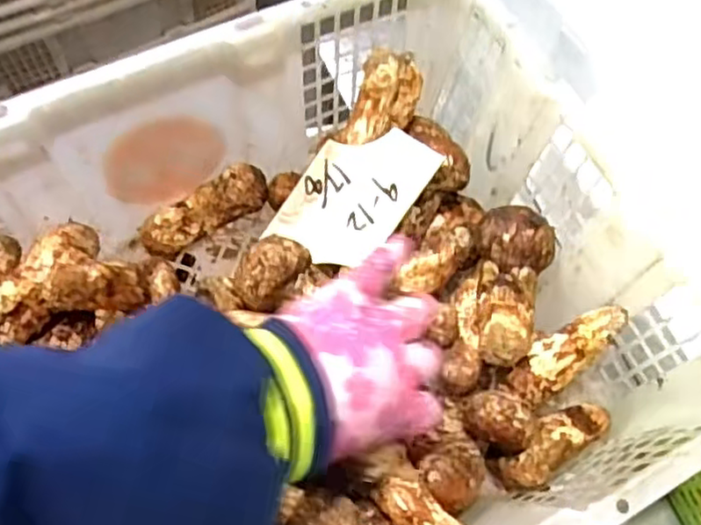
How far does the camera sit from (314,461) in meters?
0.297

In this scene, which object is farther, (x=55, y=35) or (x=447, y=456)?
(x=55, y=35)

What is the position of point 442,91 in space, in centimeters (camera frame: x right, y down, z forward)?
(7.2, -13.4, 52.9)

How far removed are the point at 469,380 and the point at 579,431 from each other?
86 millimetres

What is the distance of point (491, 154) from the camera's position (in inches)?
19.29

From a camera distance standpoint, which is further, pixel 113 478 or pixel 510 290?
pixel 510 290

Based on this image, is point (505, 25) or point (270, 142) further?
point (270, 142)

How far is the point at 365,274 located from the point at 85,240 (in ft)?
0.748

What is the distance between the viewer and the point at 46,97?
40.0 cm

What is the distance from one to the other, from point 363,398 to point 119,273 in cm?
22.8

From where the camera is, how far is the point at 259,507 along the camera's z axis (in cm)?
26.4

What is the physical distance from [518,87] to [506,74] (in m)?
0.017

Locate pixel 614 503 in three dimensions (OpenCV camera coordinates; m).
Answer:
(0.126, 0.115, 0.323)

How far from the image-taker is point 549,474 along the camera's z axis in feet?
1.447

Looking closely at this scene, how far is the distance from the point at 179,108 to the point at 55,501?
299 millimetres

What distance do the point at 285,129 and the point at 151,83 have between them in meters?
0.121

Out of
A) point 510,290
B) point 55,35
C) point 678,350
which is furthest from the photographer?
point 55,35

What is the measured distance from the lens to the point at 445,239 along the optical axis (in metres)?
0.493

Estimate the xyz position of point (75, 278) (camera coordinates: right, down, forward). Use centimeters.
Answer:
(-17.3, 1.0, 42.6)

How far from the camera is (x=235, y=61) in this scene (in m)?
0.431

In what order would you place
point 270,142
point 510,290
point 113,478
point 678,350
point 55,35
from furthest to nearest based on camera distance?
point 55,35 > point 270,142 > point 510,290 > point 678,350 > point 113,478

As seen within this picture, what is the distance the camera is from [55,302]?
0.427 m

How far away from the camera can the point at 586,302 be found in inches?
17.66
